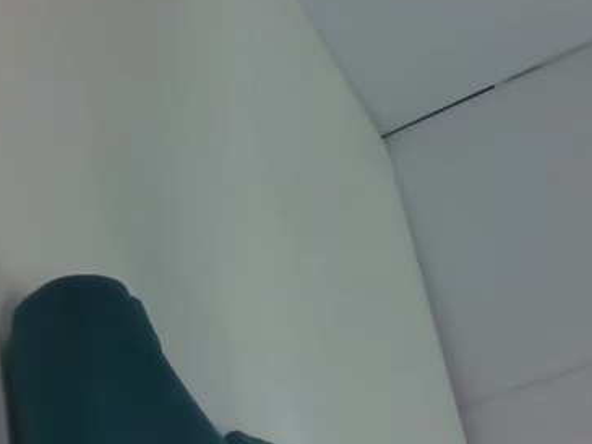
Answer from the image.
[INFO] deeper of the surface at column 328, row 383 and the surface at column 516, row 190: surface at column 516, row 190
[INFO] the surface at column 158, row 305 distance from lens (cm): 45.0
[INFO] the surface at column 346, row 55 distance from the surface at column 466, row 363 (cm): 36.7
[INFO] line length the surface at column 516, row 190 to the surface at column 150, row 245 (cm): 71.3
[INFO] the surface at column 150, row 245 z distance from camera (cm): 46.9
